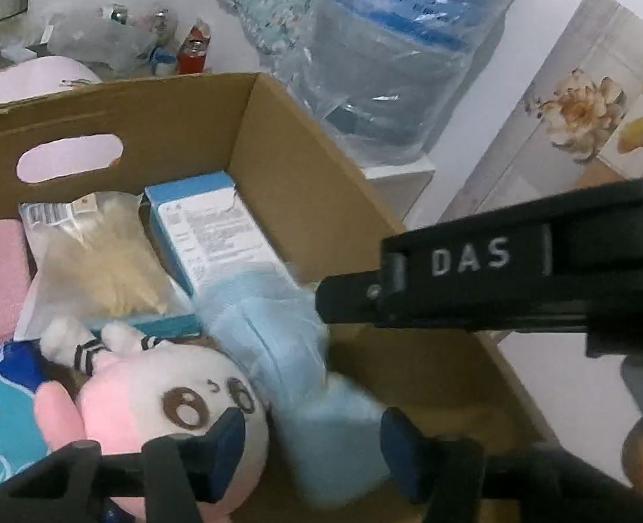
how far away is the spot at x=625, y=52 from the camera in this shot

The camera is separated from the spot at x=625, y=52 by 13.6 inches.

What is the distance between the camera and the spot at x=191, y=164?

The distance between the lens and the spot at x=191, y=164 is 13.0 inches.

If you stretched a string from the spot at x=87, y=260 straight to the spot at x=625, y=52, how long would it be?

The direct distance between the spot at x=87, y=260 and the spot at x=625, y=52 works out to 20.5 inches.

